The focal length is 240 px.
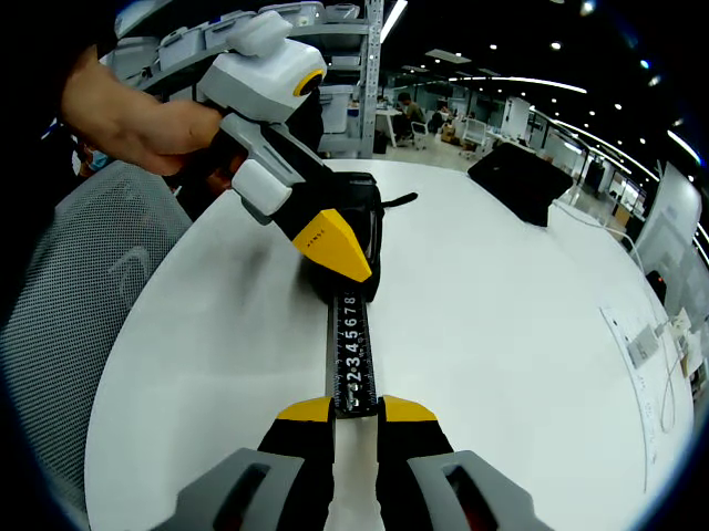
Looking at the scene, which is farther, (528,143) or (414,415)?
(528,143)

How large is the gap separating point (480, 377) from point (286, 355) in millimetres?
138

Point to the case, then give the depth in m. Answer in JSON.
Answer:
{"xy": [357, 227], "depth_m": 0.157}

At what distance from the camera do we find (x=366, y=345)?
13.3 centimetres

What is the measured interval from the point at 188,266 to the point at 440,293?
0.852 ft

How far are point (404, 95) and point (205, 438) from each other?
5413 mm

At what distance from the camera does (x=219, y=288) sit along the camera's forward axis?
7.49 inches

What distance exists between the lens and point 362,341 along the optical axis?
5.33 inches

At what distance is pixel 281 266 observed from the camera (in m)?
0.214

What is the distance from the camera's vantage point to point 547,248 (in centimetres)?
28.0

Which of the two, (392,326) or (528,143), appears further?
(528,143)

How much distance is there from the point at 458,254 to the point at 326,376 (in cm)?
18.8

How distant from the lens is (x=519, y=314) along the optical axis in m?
0.184

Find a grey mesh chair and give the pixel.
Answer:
(67, 333)

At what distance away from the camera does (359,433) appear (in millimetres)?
116

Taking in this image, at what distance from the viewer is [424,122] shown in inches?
136.90

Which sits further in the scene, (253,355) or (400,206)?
(400,206)

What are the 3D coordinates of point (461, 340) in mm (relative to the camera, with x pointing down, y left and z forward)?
(45, -80, 165)

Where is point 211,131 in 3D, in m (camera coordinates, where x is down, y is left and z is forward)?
(-0.094, 0.091, 0.102)
